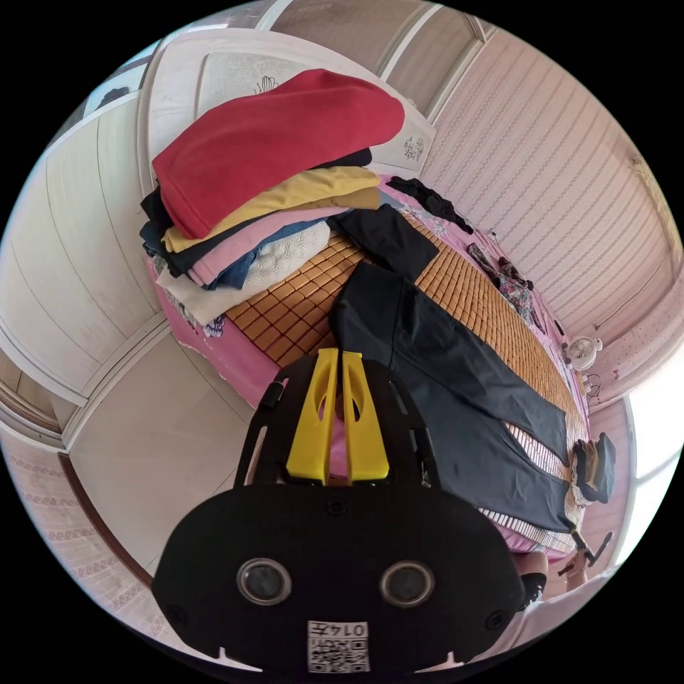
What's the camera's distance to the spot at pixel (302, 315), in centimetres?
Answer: 36.2 centimetres
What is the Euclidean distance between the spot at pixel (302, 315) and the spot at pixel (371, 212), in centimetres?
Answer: 40.5 centimetres
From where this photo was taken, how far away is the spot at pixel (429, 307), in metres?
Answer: 0.441 metres
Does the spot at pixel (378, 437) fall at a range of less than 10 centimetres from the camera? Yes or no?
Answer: Yes
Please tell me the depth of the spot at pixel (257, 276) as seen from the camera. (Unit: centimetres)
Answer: 33.2 centimetres
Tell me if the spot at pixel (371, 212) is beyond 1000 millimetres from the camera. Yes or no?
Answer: No
